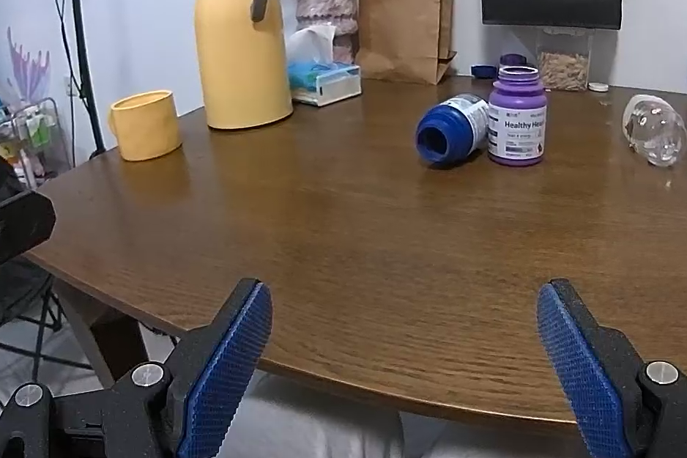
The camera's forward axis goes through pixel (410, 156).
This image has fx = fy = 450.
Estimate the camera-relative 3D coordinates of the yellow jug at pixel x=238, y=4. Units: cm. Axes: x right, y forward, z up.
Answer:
(-23.0, 56.6, 22.0)
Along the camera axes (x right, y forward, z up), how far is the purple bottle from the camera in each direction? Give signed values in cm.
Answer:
(11.8, 44.9, 6.8)
